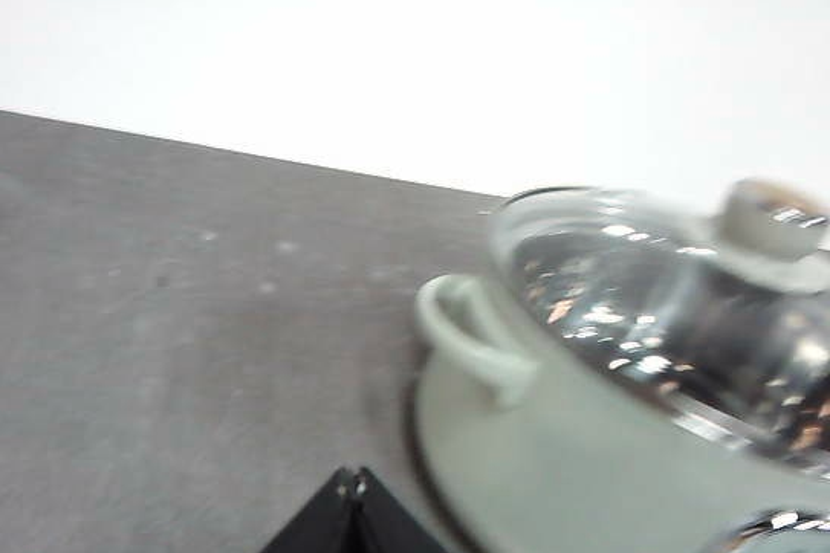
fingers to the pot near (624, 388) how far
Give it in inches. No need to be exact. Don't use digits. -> Seven inches
